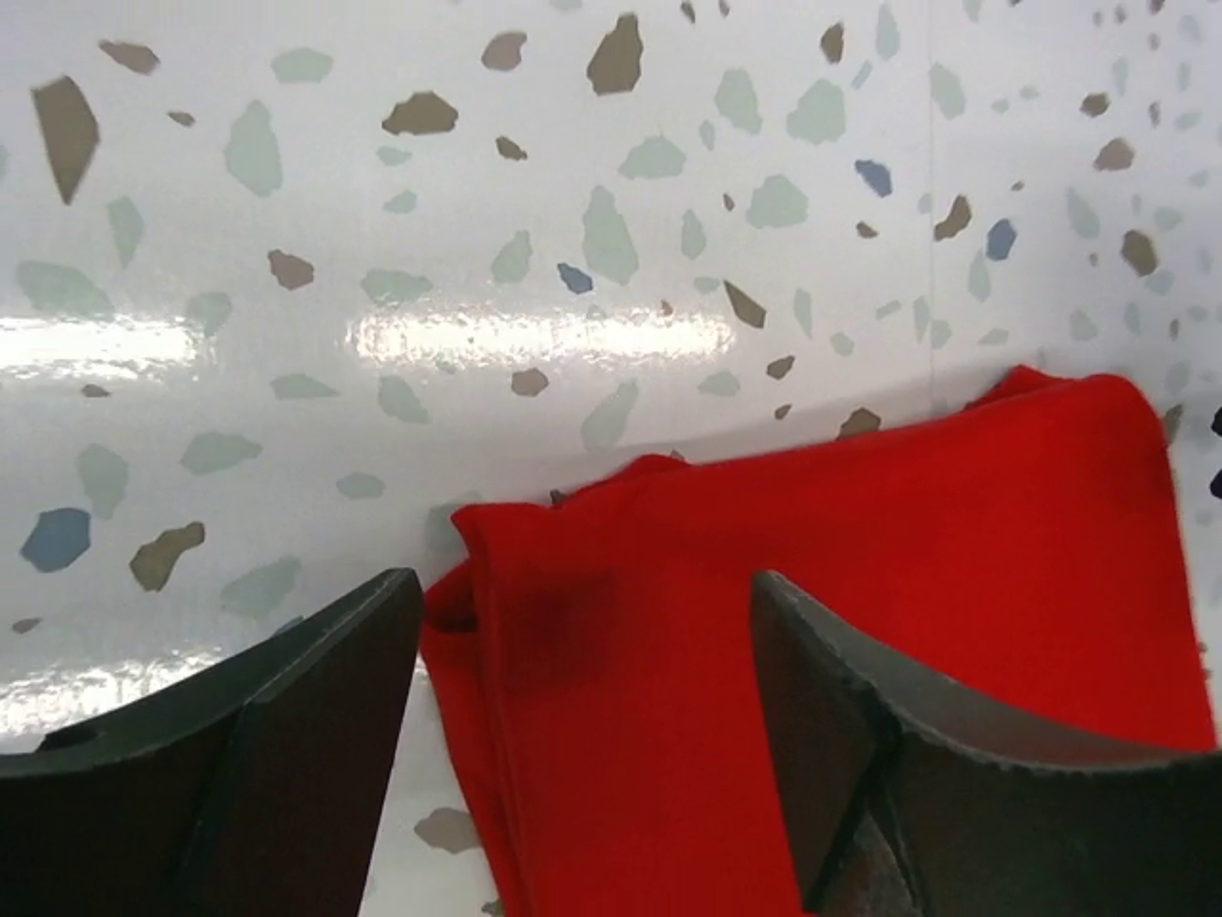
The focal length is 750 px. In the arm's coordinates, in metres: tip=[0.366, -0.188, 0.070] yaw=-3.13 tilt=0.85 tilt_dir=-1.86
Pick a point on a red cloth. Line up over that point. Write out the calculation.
Red cloth: at (999, 539)
Going straight down, the gripper lands at: (539, 557)
Offset right in the picture ~ 0.150 m
Offset up in the picture ~ -0.004 m
Picture right, in the arm's axes = (cos(yaw), sin(yaw)) = (cos(-3.13), sin(-3.13)) = (-1.000, -0.012)
Picture up, in the arm's axes = (-sin(yaw), cos(yaw)) = (0.012, -1.000)
Move = offset right * picture right + offset up * picture up = 0.150 * (-1.000, -0.012) + (-0.004) * (0.012, -1.000) = (-0.150, 0.002) m
Goal = tip + move = (0.366, -0.188) + (-0.150, 0.002) = (0.216, -0.186) m
Length of the move = sqrt((-0.150)**2 + 0.002**2) = 0.150 m
Already lined up (within 0.02 m)? 0.150 >= 0.02, so no
